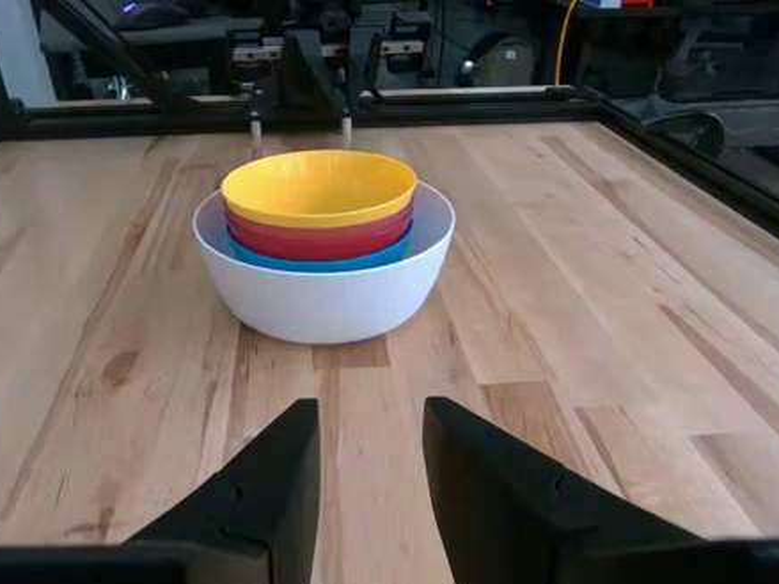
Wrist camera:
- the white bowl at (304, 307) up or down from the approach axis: down
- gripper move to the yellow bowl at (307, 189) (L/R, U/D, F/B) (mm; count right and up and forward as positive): (-21, +0, +311)
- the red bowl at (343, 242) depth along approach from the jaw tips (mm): 213
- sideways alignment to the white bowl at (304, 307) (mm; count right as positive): -20
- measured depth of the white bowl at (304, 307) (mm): 310
